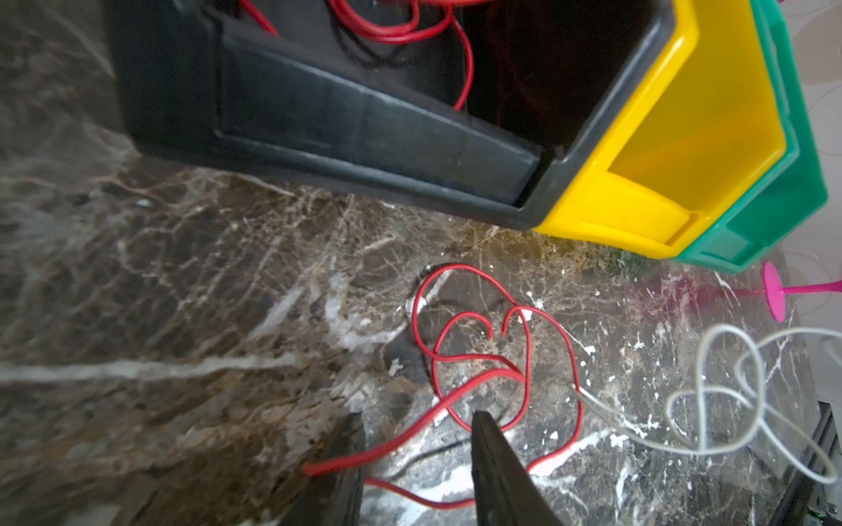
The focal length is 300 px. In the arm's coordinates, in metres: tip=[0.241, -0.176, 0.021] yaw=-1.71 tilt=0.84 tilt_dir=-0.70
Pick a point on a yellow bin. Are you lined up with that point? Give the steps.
Yellow bin: pixel (694, 139)
Going straight down, the gripper lands at: (398, 418)
Error right in the image ≈ 0.152 m
Error up in the image ≈ 0.124 m
Image right, in the arm's axes = (cos(yaw), sin(yaw)) = (cos(-1.71), sin(-1.71)) = (-0.139, -0.990)
Image up, in the arm's axes = (-sin(yaw), cos(yaw)) = (0.990, -0.139)
Move = error right * image right + error up * image up = 0.152 * (-0.139, -0.990) + 0.124 * (0.990, -0.139) = (0.102, -0.168) m
New position = tip + move = (0.241, -0.176) + (0.102, -0.168) = (0.343, -0.344) m
Distance to move = sqrt(0.102^2 + (-0.168)^2) = 0.197 m
Lined up (within 0.02 m)? 0.197 >= 0.02, so no
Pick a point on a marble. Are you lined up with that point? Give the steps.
Marble: pixel (250, 282)
Going straight down, the gripper lands at: (398, 418)
Error right in the image ≈ -0.051 m
Error up in the image ≈ 0.042 m
Image right, in the arm's axes = (cos(yaw), sin(yaw)) = (cos(-1.71), sin(-1.71)) = (-0.139, -0.990)
Image up, in the arm's axes = (-sin(yaw), cos(yaw)) = (0.990, -0.139)
Move = error right * image right + error up * image up = -0.051 * (-0.139, -0.990) + 0.042 * (0.990, -0.139) = (0.049, 0.045) m
New position = tip + move = (0.241, -0.176) + (0.049, 0.045) = (0.290, -0.131) m
Distance to move = sqrt(0.049^2 + 0.045^2) = 0.067 m
Lined up (within 0.02 m)? 0.067 >= 0.02, so no
